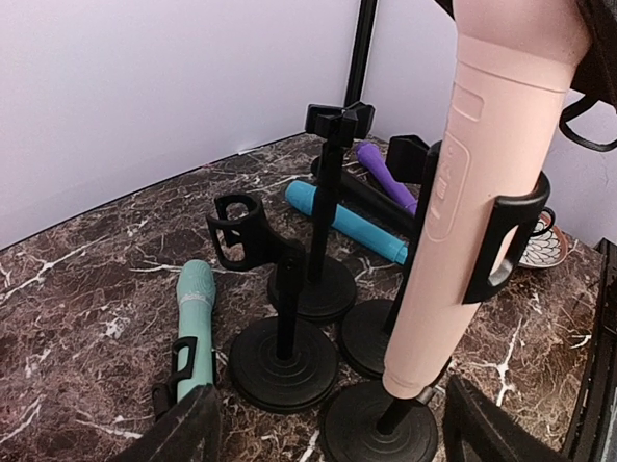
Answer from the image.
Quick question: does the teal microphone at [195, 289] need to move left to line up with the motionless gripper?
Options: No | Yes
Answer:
No
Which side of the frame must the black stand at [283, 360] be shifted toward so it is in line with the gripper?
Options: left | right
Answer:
right
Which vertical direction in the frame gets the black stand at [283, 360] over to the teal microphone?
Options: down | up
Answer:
up
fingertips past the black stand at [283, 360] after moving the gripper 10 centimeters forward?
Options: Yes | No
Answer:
No
